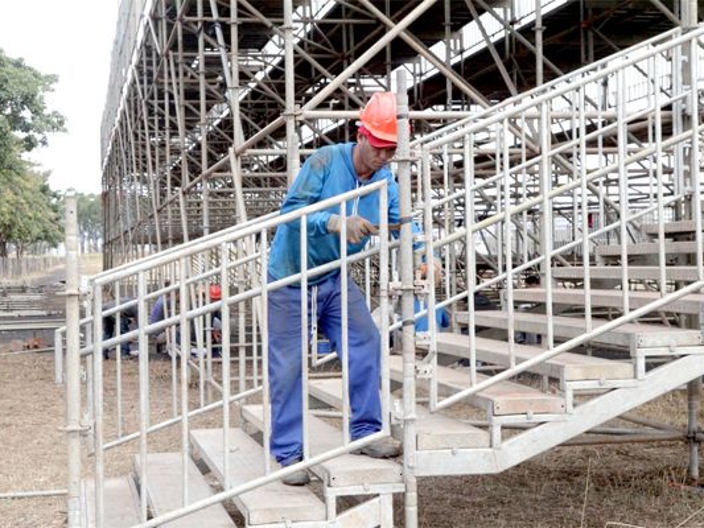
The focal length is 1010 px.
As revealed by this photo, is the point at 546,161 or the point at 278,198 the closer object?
the point at 546,161

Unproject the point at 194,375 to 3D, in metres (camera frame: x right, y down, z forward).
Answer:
(-1.93, 1.37, 12.39)

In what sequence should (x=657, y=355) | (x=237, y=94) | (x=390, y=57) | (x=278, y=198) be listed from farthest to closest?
(x=278, y=198)
(x=390, y=57)
(x=237, y=94)
(x=657, y=355)

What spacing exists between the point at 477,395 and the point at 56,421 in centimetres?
629

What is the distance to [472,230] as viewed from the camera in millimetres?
4465

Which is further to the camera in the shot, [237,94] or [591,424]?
[237,94]

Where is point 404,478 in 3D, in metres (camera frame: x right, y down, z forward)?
(0.22, 0.88, 4.15)

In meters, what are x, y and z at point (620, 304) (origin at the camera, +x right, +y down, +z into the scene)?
(1.37, 0.21, 5.16)

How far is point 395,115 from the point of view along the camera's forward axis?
13.8ft

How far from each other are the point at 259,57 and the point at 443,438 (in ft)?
39.6

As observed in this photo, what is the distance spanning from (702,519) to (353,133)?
1290 centimetres

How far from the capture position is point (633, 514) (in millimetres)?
5934

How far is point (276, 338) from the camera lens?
4.36 meters

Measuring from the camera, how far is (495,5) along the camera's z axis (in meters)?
13.6

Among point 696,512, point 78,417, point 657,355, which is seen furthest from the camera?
point 696,512

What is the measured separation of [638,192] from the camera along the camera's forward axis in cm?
1718

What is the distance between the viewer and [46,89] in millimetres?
37014

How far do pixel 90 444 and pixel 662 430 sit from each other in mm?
4117

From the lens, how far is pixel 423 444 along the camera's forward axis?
4244mm

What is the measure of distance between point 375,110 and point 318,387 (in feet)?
6.06

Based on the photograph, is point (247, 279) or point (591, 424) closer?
point (591, 424)

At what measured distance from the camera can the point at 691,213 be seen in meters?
6.46

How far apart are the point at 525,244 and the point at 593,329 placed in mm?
2747
